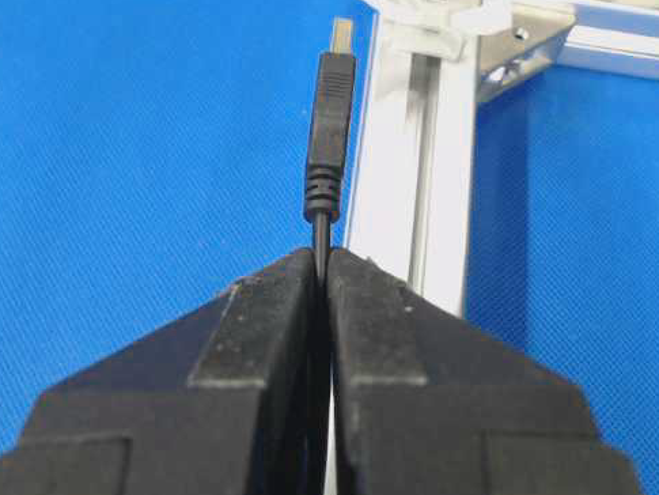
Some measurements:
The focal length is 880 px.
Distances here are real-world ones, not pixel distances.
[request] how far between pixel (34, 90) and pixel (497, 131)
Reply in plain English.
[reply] Straight line: 13.7 cm.
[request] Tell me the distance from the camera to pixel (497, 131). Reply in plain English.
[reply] 25.9 cm or so.
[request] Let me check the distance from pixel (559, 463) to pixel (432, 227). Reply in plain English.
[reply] I get 14.7 cm.
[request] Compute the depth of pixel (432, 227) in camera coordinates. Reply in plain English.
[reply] 21.7 cm, roughly.
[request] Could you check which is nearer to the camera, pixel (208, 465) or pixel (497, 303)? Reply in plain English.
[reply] Pixel (208, 465) is nearer the lens.
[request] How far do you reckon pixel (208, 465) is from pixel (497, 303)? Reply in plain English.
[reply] Around 16.9 cm.
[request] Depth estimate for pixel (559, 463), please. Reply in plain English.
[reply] That's 7.2 cm.
